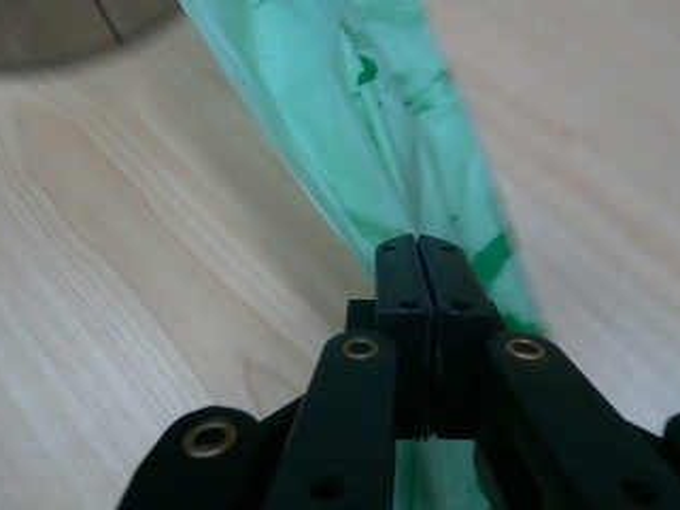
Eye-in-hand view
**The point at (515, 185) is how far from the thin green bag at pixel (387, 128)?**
4.7 centimetres.

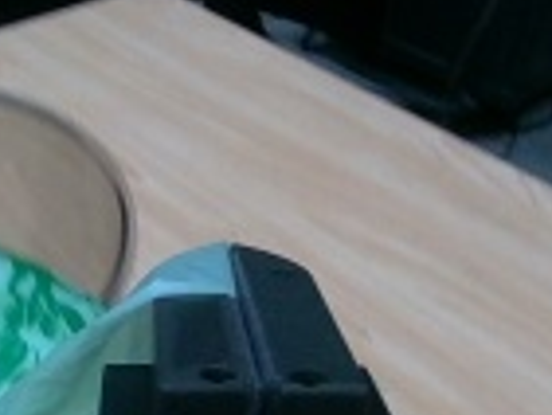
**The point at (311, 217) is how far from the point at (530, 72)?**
137.3 centimetres.

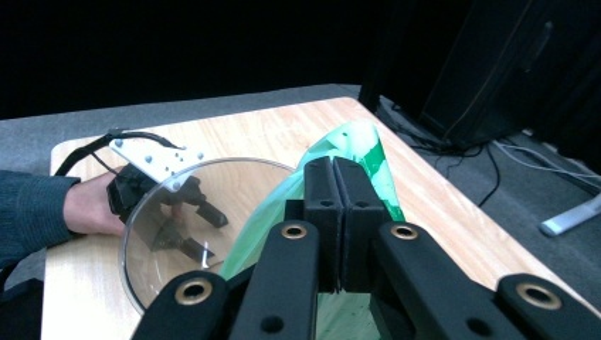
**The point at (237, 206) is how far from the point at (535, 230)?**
154.6 centimetres.

